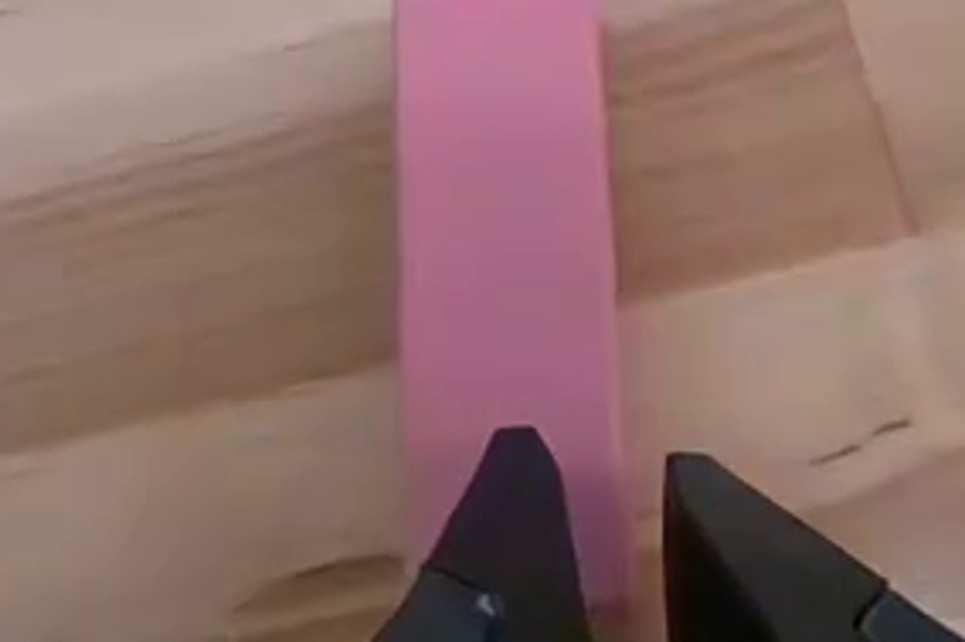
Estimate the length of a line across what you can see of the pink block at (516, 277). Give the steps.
Actual size ≈ 2.3 cm
Endpoints: (399, 284), (612, 273)
Size in pixels = √((612 − 399)² + (284 − 273)²) = 213 px
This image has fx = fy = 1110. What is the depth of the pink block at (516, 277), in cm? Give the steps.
Distance from the camera = focal length × actual size / size in pixels = 1110 × 2.3 / 213 = 12.0 cm
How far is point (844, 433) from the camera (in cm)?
12.8
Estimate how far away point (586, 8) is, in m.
0.127
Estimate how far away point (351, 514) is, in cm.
12.9
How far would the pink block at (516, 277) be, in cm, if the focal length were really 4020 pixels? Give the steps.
Distance from the camera = focal length × actual size / size in pixels = 4020 × 2.3 / 213 = 43.4 cm
